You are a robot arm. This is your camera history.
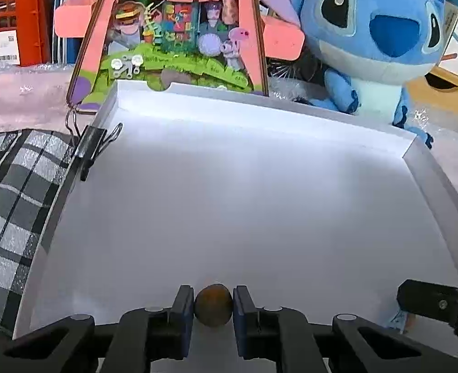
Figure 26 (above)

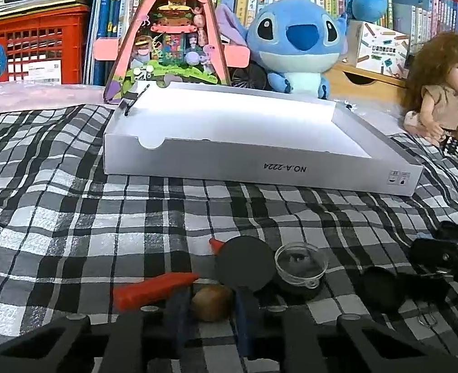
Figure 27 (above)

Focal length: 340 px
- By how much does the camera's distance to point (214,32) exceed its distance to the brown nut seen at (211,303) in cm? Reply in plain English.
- How much farther point (214,32) is than the brown nut seen at (211,303) from the camera: 27.8 cm.
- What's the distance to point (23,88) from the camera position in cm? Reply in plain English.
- Looking through the camera, point (23,88) is about 44.2 cm away.
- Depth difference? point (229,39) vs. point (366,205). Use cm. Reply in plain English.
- Along the viewing axis, point (229,39) lies beyond point (366,205) by 20.9 cm.
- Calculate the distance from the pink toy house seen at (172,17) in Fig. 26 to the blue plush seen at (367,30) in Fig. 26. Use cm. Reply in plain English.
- distance from the pink toy house seen at (172,17) in Fig. 26 to the blue plush seen at (367,30) in Fig. 26 is roughly 16.3 cm
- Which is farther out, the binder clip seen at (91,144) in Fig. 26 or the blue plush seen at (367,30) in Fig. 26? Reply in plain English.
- Of the two, the binder clip seen at (91,144) in Fig. 26 and the blue plush seen at (367,30) in Fig. 26, the farther is the blue plush.
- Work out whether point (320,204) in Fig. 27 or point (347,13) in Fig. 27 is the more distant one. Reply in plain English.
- Between point (320,204) in Fig. 27 and point (347,13) in Fig. 27, the object deeper in the scene is point (347,13) in Fig. 27.
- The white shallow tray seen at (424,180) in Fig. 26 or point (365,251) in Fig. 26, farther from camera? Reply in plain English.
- When the white shallow tray seen at (424,180) in Fig. 26 and point (365,251) in Fig. 26 are compared by camera distance, the farther is the white shallow tray seen at (424,180) in Fig. 26.
